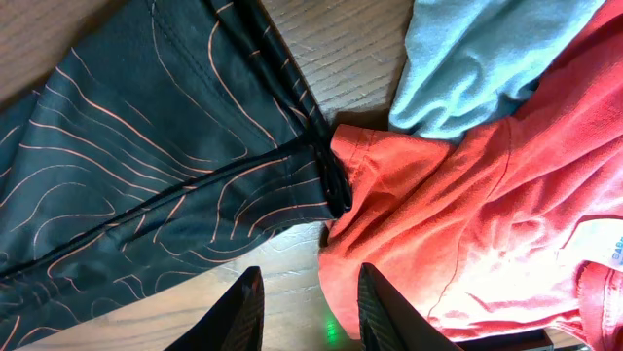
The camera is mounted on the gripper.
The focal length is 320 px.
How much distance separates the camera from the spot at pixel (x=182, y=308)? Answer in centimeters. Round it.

27 cm from the camera.

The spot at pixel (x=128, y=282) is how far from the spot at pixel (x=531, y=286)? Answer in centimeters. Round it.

Looks like 31 cm.

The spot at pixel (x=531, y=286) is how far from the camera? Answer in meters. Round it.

The camera is 0.24 m from the spot at pixel (x=531, y=286).

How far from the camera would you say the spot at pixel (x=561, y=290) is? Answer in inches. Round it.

Approximately 10 in.

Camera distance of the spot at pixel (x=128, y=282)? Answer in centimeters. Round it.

24 cm or so.

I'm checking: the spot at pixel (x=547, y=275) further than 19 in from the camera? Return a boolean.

false

